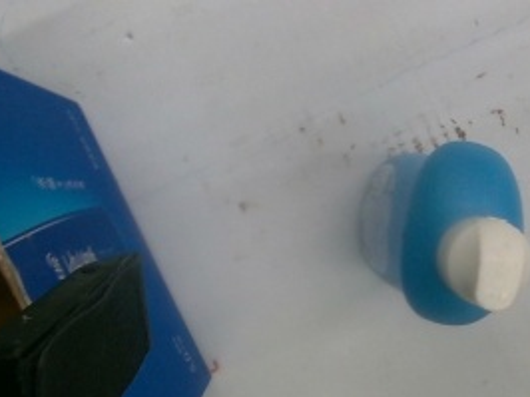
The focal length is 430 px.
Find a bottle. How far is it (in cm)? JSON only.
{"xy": [443, 242], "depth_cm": 17.2}
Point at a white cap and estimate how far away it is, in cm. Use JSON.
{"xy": [485, 254], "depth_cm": 15.4}
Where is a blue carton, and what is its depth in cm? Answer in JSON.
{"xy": [40, 190], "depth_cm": 23.5}
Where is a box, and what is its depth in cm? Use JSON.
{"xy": [2, 208], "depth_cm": 19.8}
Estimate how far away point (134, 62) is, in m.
0.33
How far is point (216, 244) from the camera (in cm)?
35.0
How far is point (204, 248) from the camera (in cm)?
35.0
